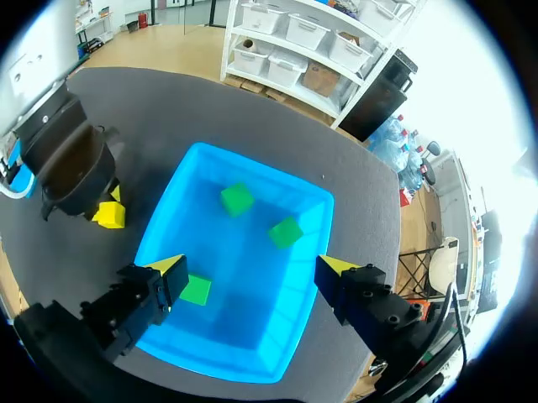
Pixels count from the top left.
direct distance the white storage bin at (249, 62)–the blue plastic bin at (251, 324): 155.9 cm
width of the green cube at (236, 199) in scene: 3.4 cm
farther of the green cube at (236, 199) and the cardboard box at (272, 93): the cardboard box
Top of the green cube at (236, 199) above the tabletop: 3.6 cm
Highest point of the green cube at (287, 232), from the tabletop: 3.9 cm
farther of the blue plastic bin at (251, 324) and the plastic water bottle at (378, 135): the plastic water bottle
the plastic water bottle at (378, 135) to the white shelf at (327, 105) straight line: 52.6 cm
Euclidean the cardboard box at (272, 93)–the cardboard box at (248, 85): 22.6 cm
